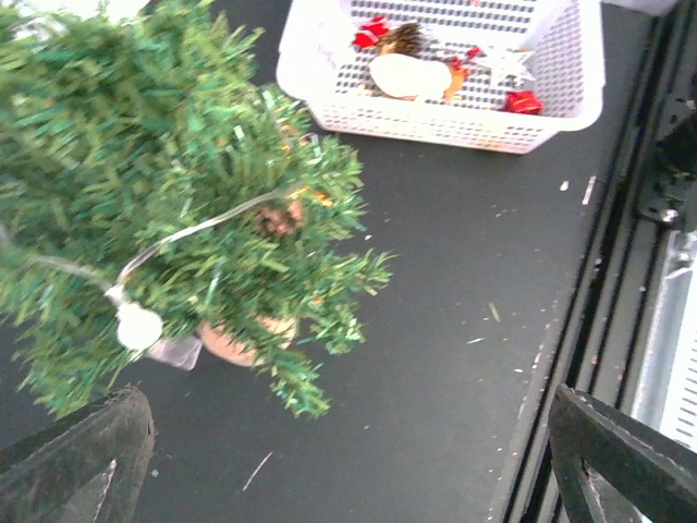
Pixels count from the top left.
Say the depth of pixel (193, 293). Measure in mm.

Approximately 180 millimetres

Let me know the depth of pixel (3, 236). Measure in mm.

Approximately 181 millimetres

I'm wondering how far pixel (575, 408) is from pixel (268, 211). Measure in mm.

Approximately 192 millimetres

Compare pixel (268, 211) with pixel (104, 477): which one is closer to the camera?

Pixel (104, 477)

